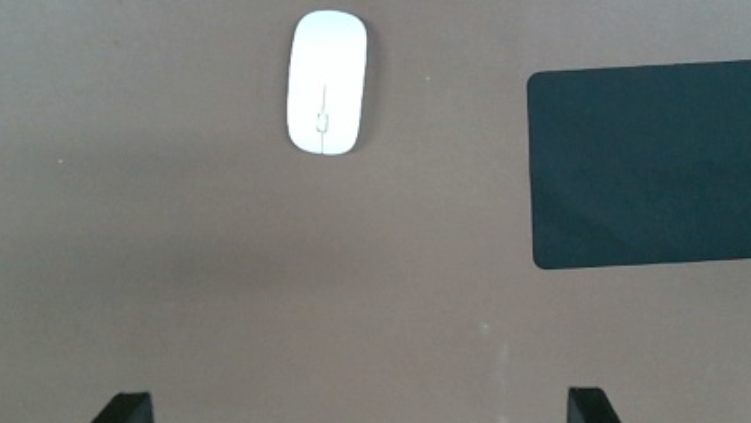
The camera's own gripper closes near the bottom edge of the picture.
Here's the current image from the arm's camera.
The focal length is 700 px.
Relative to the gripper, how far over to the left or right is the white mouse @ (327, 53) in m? left 0.052
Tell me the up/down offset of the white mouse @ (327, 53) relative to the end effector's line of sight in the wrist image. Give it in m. up 0.094
